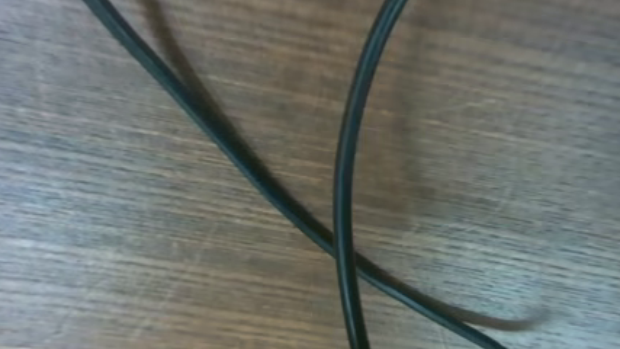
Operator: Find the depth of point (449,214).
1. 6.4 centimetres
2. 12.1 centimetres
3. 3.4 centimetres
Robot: 2
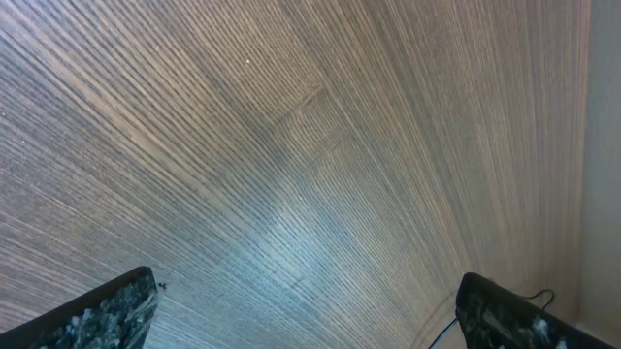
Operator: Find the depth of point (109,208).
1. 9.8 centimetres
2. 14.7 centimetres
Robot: 2
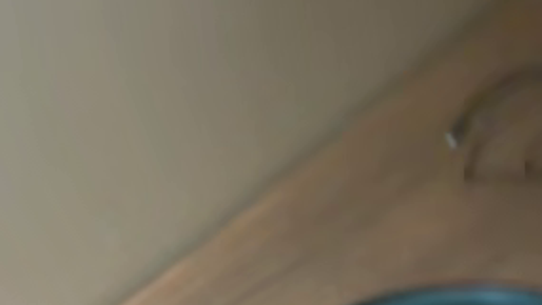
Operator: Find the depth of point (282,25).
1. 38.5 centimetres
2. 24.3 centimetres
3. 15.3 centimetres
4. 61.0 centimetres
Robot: 4
